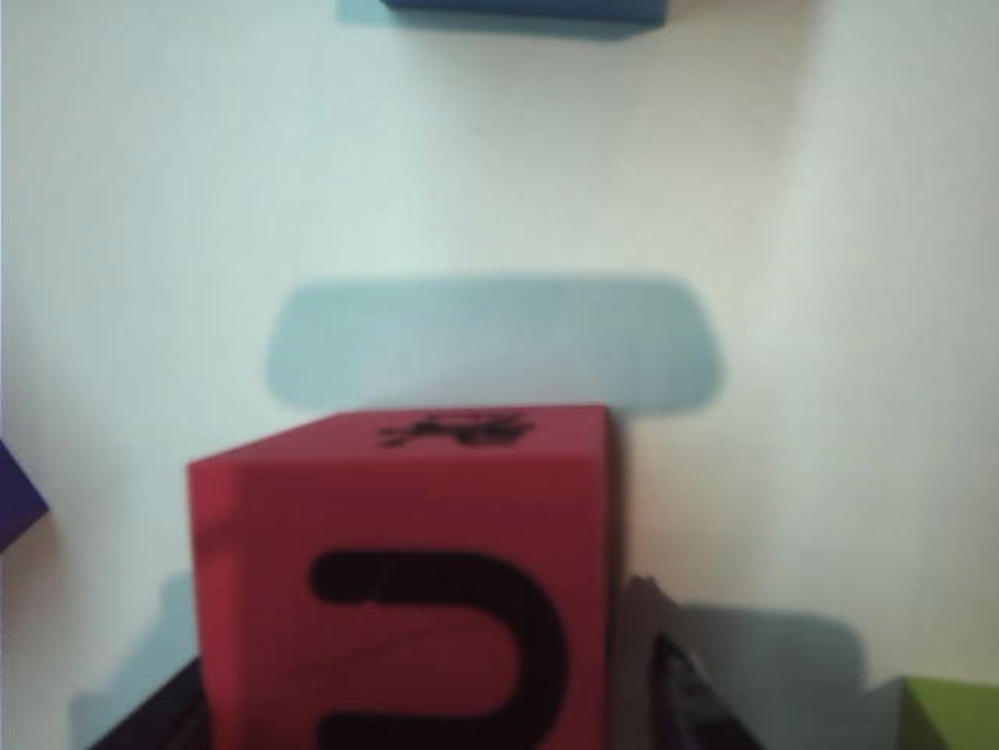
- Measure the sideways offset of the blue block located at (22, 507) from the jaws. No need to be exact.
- 10 cm left, approximately.
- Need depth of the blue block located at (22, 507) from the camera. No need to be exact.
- 15 cm, roughly.
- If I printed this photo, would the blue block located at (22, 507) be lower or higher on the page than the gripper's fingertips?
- The blue block located at (22, 507) is higher in the photo.
